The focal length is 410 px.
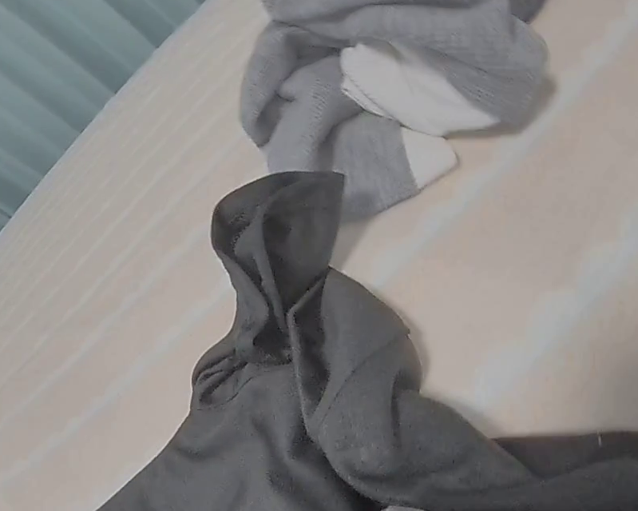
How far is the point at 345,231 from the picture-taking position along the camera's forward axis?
24.0 cm

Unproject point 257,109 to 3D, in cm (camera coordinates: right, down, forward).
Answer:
(-4.2, -11.0, 30.5)

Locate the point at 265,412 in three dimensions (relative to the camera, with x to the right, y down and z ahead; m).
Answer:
(-0.023, 0.073, 0.186)

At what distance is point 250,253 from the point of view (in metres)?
0.190

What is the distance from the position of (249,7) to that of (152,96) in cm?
22.9

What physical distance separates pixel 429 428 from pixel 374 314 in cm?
5.5

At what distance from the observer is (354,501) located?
14.6 centimetres

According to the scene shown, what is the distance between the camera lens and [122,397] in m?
0.255

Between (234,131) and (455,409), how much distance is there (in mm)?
326

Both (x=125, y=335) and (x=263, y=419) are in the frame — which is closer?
(x=263, y=419)

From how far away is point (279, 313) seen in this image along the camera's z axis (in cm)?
19.1

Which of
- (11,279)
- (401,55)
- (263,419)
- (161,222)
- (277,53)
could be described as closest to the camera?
(263,419)

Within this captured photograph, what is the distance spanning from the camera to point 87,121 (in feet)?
3.928

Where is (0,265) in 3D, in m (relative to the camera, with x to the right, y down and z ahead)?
(-0.682, 0.004, 0.719)

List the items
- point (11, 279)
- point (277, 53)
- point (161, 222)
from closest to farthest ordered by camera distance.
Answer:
point (277, 53) → point (161, 222) → point (11, 279)

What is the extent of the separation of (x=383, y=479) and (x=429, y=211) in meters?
0.133

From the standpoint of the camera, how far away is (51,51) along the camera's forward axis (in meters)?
1.037

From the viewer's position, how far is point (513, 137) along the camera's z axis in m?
0.220

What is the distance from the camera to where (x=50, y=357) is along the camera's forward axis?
34.5 cm

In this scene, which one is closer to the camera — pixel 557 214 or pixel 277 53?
pixel 557 214

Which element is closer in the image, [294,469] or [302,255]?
[294,469]

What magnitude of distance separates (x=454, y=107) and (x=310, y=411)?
0.553 feet

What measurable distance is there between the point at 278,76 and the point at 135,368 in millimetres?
237
